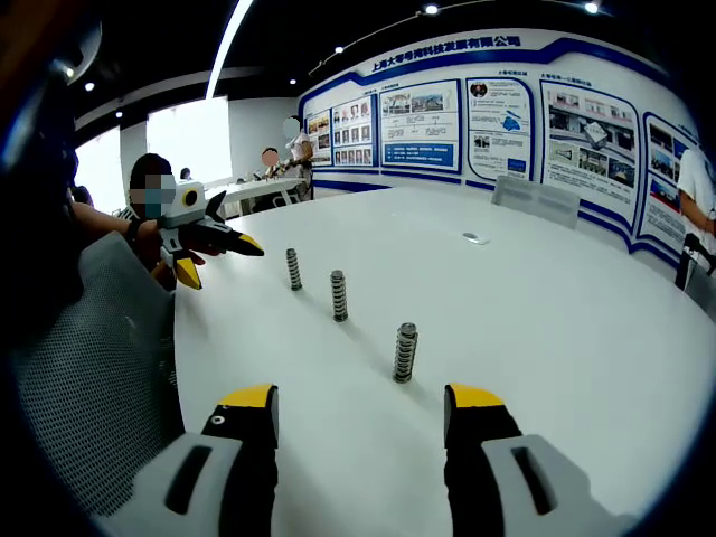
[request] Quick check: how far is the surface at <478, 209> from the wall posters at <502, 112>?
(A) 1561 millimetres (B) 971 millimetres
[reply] A
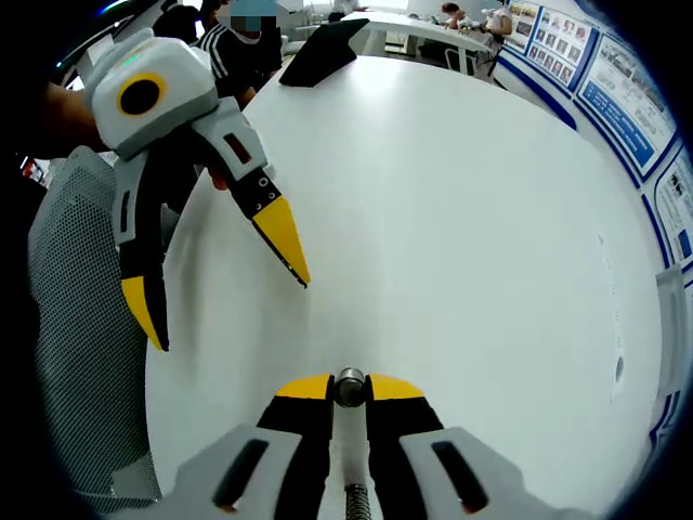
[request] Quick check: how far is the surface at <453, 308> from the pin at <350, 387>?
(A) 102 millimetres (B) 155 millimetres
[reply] A
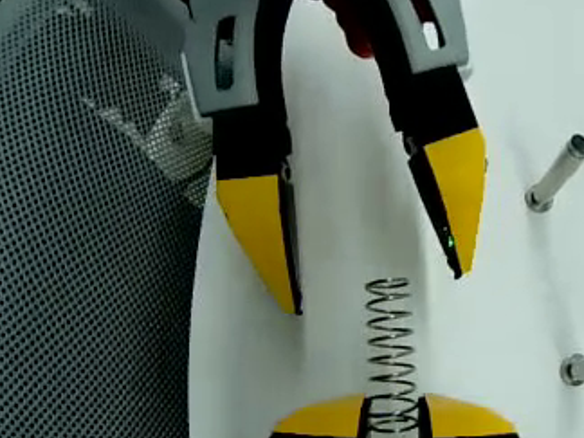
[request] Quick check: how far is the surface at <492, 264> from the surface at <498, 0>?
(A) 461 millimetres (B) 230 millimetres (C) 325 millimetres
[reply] B
